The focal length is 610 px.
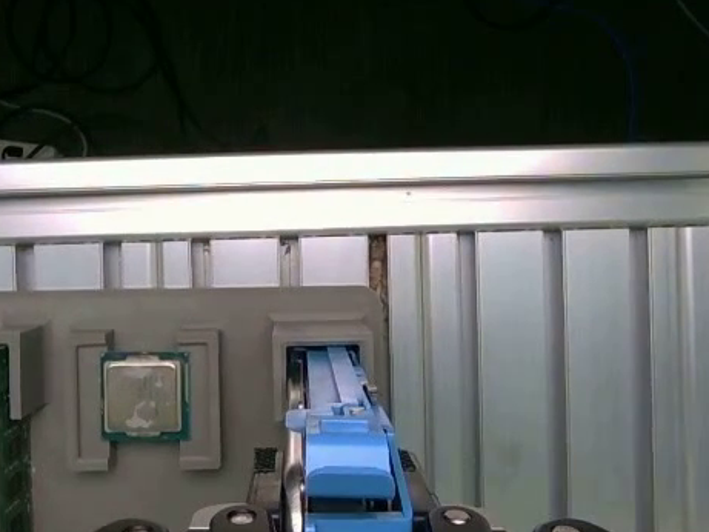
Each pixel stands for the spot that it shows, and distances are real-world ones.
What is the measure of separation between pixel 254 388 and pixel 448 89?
37.91 inches

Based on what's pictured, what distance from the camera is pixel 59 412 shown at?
0.848ft

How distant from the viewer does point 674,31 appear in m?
1.159

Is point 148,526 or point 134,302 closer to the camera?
point 148,526

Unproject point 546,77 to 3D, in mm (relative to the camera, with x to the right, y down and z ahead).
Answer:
(354, -350, 1141)

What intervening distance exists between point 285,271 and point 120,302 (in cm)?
7.4

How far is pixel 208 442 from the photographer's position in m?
0.257

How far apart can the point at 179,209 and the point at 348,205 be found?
3.01 inches

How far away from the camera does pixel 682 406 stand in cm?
29.5

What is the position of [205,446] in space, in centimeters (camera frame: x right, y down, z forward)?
(-6.4, 7.7, 25.6)

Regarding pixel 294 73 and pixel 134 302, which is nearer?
pixel 134 302

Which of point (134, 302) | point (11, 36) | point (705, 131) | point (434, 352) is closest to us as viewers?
point (134, 302)

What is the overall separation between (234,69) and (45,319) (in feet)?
3.005

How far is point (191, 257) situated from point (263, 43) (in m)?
0.914

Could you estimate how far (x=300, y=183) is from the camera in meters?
0.273

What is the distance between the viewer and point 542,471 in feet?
0.951

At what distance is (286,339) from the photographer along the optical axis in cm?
23.1

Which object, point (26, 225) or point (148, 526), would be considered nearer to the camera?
point (148, 526)

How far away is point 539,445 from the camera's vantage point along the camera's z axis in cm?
28.9

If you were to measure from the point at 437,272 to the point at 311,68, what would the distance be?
2.956ft

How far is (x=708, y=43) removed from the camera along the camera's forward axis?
3.833 feet

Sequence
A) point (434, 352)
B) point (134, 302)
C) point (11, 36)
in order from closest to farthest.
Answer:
1. point (134, 302)
2. point (434, 352)
3. point (11, 36)

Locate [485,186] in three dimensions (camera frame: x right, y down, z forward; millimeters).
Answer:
(59, -36, 282)
